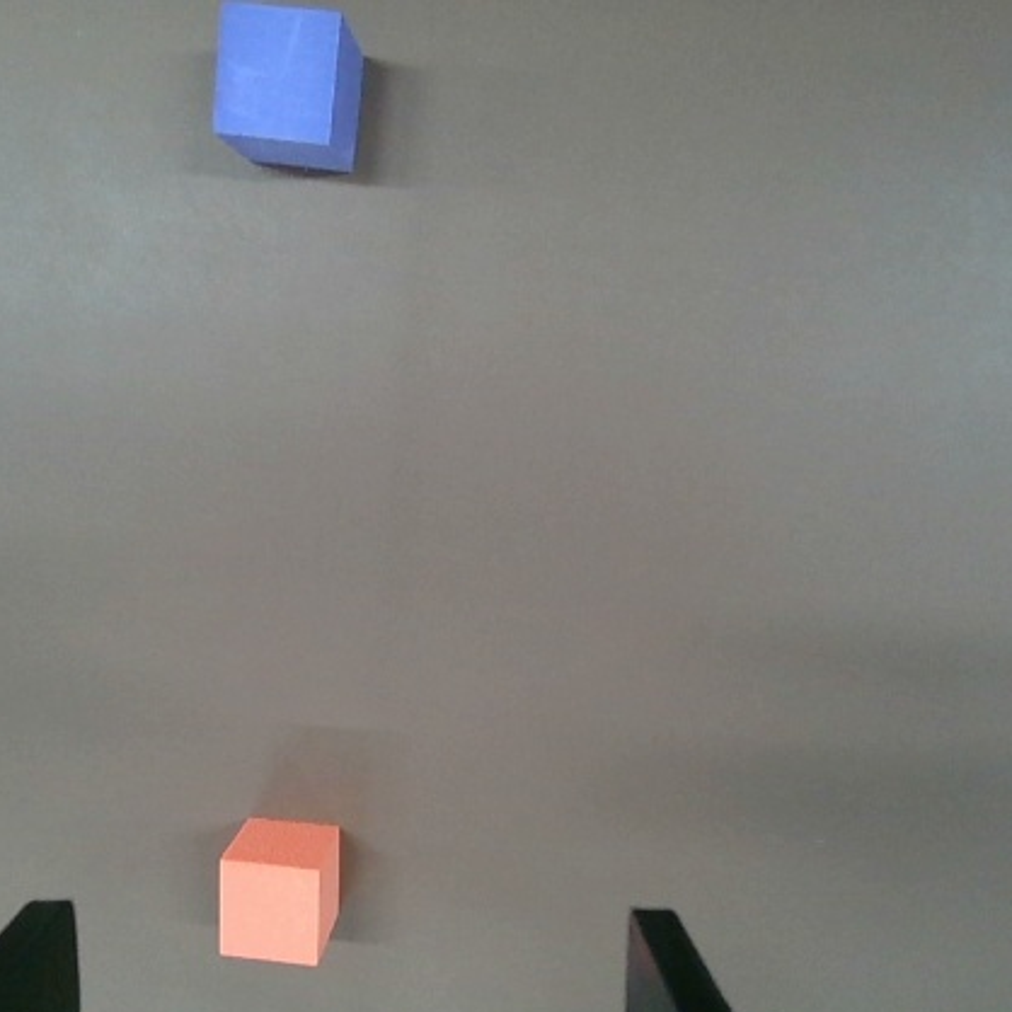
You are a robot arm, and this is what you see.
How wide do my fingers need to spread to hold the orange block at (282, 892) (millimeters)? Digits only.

77

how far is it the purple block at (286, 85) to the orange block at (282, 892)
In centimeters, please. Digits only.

43.2

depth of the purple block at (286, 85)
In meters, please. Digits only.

0.450

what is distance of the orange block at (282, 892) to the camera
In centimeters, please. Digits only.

54.6

